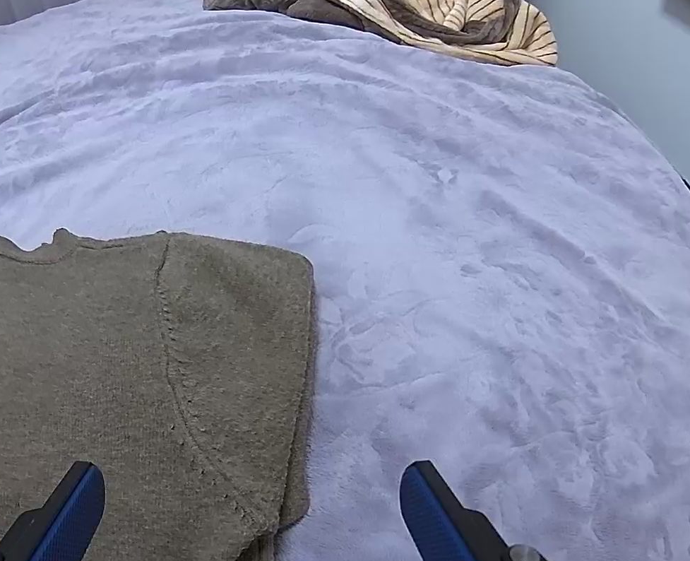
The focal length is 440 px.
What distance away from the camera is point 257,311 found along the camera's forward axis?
0.228m

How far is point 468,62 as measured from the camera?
530 mm

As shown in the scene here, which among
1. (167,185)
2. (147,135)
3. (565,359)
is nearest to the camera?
(565,359)

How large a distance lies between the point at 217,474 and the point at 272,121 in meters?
0.360

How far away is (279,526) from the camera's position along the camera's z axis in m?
0.168

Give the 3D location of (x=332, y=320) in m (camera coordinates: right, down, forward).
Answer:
(-0.007, 0.024, 0.260)

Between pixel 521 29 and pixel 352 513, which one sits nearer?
pixel 352 513

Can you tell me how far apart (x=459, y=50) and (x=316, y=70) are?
9.40 inches

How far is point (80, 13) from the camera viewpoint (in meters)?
0.917

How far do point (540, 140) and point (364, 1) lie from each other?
1.240 ft

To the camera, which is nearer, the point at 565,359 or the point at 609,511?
the point at 609,511

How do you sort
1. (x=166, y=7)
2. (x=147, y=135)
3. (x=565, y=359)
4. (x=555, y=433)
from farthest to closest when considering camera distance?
(x=166, y=7) > (x=147, y=135) > (x=565, y=359) > (x=555, y=433)

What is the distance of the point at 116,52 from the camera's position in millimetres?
586

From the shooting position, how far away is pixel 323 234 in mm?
323

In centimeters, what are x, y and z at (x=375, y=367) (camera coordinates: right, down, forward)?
(1.7, 4.8, 23.9)

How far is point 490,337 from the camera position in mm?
265

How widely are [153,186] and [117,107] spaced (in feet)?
0.668

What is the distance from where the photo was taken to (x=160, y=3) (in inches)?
33.51

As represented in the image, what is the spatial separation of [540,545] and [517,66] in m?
0.633

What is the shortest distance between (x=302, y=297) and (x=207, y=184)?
17.9 centimetres

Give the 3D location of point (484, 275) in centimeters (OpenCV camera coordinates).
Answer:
(10.3, -0.6, 30.9)

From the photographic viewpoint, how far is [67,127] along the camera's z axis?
0.429m

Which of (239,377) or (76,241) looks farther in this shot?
(76,241)
